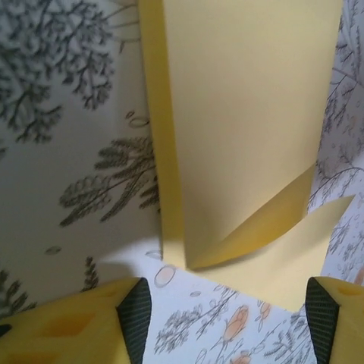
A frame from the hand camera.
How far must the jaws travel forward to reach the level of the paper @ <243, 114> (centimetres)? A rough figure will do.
4 cm forward.

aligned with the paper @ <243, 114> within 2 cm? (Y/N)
N

